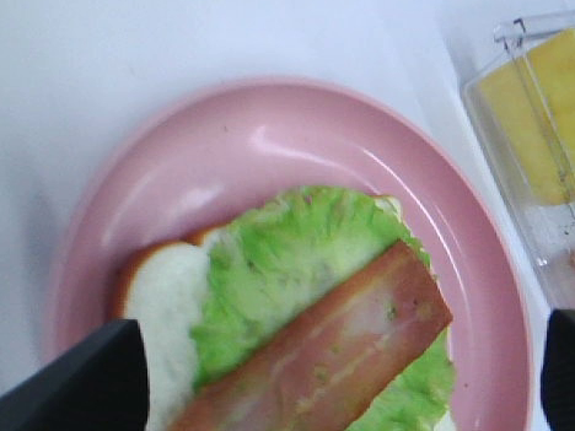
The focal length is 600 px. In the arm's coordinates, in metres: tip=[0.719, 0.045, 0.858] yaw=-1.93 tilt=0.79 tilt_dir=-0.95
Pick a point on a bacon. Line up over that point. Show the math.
Bacon: pixel (252, 430)
Where the gripper would land: (181, 359)
Gap right in the image ~ 0.025 m
Gap up in the image ~ -0.023 m
Image right, in the arm's axes = (cos(yaw), sin(yaw)) = (cos(-1.93), sin(-1.93)) = (-0.352, -0.936)
Image up, in the arm's axes = (-sin(yaw), cos(yaw)) = (0.936, -0.352)
Move = gap right * image right + gap up * image up = 0.025 * (-0.352, -0.936) + (-0.023) * (0.936, -0.352) = (-0.030, -0.015) m
New position = tip + move = (0.719, 0.045) + (-0.030, -0.015) = (0.689, 0.030) m
Distance to move = sqrt((-0.030)**2 + (-0.015)**2) = 0.034 m
Lined up before the move (within 0.02 m)? 0.034 >= 0.02, so no
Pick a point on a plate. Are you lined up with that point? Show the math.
Plate: pixel (243, 141)
Where the gripper would land: (181, 359)
Gap right in the image ~ 0.025 m
Gap up in the image ~ 0.090 m
Image right, in the arm's axes = (cos(yaw), sin(yaw)) = (cos(-1.93), sin(-1.93)) = (-0.352, -0.936)
Image up, in the arm's axes = (-sin(yaw), cos(yaw)) = (0.936, -0.352)
Move = gap right * image right + gap up * image up = 0.025 * (-0.352, -0.936) + 0.090 * (0.936, -0.352) = (0.075, -0.055) m
New position = tip + move = (0.719, 0.045) + (0.075, -0.055) = (0.794, -0.010) m
Distance to move = sqrt(0.075**2 + (-0.055)**2) = 0.093 m
Lined up (within 0.02 m)? 0.093 >= 0.02, so no
